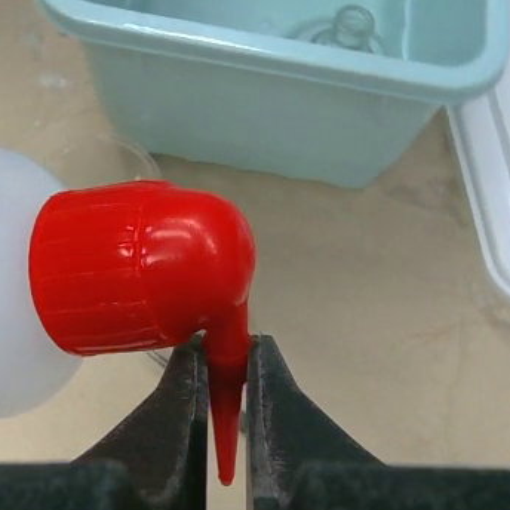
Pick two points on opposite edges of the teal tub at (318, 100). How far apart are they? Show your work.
True span ≈ 19.1 cm
Edges: (86, 51), (506, 51)
Span in the image = 506 − 86 = 420 px
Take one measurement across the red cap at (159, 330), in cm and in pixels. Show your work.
True span ≈ 3.9 cm
Edges: (43, 323), (249, 336)
Span in the image = √((249 − 43)² + (336 − 323)²) = 206 px
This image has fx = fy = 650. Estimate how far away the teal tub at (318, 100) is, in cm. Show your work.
Depth = focal length × true span ÷ span in the image = 650 × 19.1 ÷ 420 = 29.6 cm
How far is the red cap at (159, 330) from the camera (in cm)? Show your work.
Depth = focal length × true span ÷ span in the image = 650 × 3.9 ÷ 206 = 12.3 cm
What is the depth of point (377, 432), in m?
0.367
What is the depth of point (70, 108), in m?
0.421
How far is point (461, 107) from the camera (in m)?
0.431
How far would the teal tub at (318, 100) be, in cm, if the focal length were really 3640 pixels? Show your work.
Depth = focal length × true span ÷ span in the image = 3640 × 19.1 ÷ 420 = 165.5 cm
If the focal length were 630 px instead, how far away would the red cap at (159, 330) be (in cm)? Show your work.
Depth = focal length × true span ÷ span in the image = 630 × 3.9 ÷ 206 = 11.9 cm
